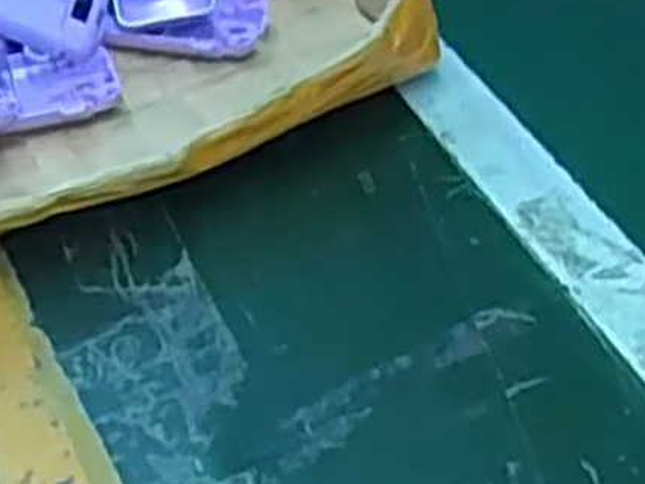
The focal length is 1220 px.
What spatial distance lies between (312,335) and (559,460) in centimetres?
9.9

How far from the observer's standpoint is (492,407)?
44.8 centimetres

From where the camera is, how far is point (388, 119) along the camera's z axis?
1.790 feet

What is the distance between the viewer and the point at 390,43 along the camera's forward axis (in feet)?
1.67

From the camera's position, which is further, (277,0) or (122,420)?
(277,0)

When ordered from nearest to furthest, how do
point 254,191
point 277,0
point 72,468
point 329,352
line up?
point 72,468, point 329,352, point 254,191, point 277,0

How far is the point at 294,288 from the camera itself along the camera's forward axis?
475mm

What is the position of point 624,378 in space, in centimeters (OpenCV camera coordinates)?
(11.2, 5.0, 46.0)

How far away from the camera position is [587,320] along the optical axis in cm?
47.8

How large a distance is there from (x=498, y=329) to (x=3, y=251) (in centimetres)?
19.5

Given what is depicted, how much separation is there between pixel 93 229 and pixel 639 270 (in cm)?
22.1

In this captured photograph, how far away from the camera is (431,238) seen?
50.0 cm

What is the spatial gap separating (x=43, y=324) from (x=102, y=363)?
0.104 ft

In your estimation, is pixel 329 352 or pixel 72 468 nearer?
pixel 72 468

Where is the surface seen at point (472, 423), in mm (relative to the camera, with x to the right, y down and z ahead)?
(53, 65, 443)

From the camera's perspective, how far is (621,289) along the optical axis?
0.49 m

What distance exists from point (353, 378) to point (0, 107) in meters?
0.18

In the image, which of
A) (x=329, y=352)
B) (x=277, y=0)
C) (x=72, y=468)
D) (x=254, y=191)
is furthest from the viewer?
(x=277, y=0)

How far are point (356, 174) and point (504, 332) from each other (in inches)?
3.73

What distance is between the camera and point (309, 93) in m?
0.49

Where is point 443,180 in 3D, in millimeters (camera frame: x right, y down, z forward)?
(52, -27, 526)

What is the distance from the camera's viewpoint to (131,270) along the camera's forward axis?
0.48 meters

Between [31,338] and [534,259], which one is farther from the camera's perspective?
[534,259]
